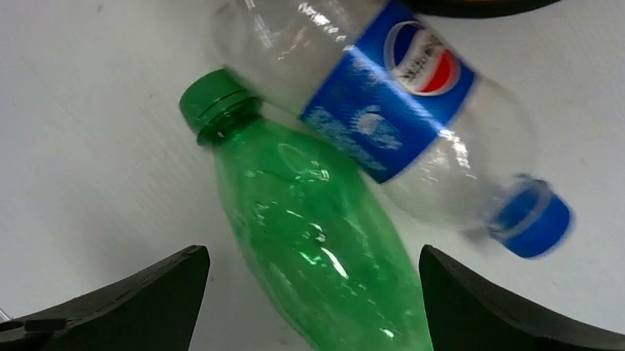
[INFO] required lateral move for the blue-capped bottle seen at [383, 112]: Right.
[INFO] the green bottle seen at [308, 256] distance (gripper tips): 2.2 centimetres.
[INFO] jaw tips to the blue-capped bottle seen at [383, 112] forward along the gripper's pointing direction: 2.7 centimetres.
